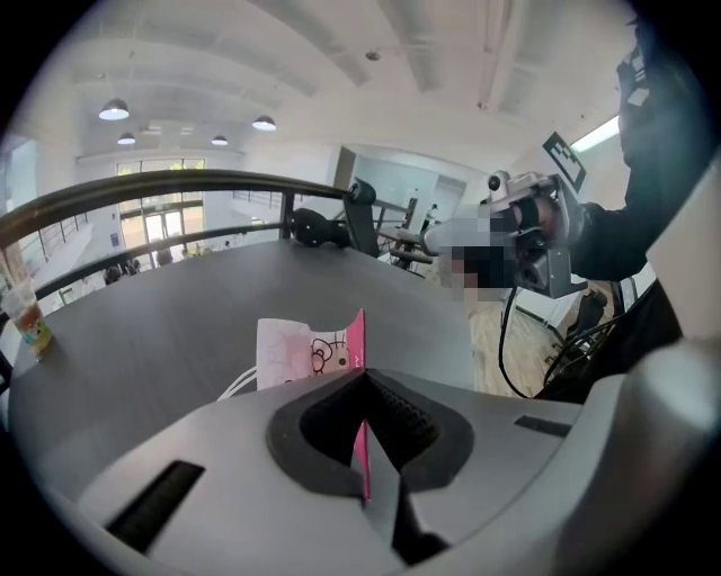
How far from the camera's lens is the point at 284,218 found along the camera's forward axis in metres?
0.782

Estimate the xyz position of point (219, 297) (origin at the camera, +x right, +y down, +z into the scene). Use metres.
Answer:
(-0.317, 0.023, 0.303)

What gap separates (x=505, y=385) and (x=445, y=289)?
151.3 cm

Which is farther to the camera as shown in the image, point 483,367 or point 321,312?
point 483,367

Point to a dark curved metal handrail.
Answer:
[169, 186]

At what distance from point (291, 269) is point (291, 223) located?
0.269 m

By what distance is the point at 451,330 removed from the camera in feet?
1.346

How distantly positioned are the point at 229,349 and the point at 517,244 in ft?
1.294

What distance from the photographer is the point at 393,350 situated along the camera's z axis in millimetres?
310

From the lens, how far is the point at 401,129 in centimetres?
296.2

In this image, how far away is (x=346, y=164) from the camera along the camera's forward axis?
4.630 metres

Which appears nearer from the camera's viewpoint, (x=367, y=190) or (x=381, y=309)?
(x=381, y=309)

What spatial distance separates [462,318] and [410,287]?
0.200m

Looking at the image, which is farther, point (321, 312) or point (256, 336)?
point (321, 312)

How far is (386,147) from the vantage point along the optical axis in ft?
10.867

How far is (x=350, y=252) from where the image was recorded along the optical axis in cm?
76.3

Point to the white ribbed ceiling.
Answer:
[372,46]

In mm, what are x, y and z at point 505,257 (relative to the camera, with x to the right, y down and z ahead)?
(131, -28, 134)

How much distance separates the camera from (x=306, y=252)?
2.089ft
